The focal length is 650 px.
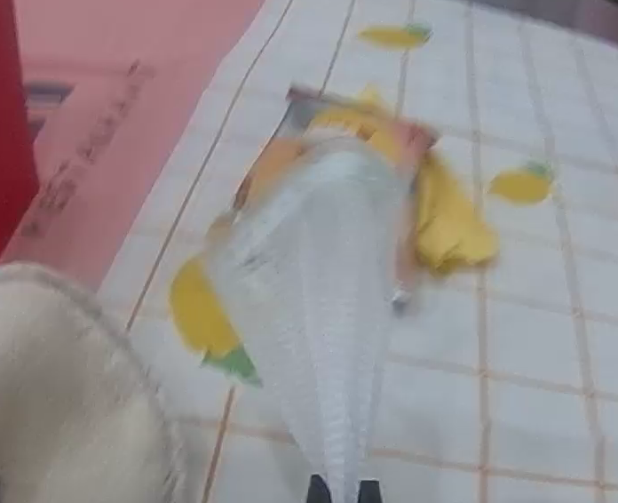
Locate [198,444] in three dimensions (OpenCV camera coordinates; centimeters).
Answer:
(-4.0, 6.8, 23.1)

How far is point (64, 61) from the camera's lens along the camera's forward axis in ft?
1.373

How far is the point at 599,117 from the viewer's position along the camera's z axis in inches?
17.57

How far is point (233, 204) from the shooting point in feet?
0.993

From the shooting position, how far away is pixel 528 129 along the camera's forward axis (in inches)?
16.36

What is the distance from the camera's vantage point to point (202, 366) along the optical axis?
10.09 inches

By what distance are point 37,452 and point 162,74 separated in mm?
287

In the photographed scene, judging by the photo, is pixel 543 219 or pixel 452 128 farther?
pixel 452 128

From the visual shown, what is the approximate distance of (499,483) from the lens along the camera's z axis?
23.0 centimetres

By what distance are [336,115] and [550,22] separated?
1469 millimetres

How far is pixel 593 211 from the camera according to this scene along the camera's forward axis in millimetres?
361

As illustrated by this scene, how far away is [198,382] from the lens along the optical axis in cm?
25.1

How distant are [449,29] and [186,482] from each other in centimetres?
42.4

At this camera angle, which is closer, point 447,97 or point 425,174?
point 425,174

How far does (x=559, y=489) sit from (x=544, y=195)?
18.6cm

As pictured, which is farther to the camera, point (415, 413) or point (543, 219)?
point (543, 219)

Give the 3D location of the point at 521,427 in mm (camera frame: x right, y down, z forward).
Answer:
(84, 68, 250)
